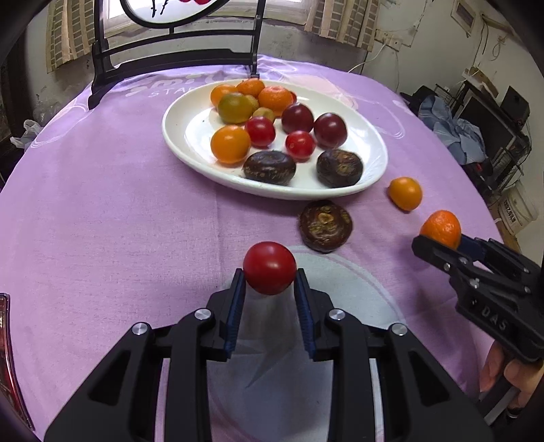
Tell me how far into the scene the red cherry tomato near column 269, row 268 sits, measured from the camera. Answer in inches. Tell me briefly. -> Around 4.2 in.
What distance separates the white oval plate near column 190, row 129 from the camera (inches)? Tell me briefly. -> About 8.3 in from the camera.
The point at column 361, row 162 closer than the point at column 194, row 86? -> Yes.
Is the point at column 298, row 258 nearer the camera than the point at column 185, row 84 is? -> Yes.
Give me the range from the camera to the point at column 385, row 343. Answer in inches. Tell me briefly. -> 2.5 in, roughly.
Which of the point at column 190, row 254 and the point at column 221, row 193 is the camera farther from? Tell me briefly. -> Probably the point at column 221, row 193.
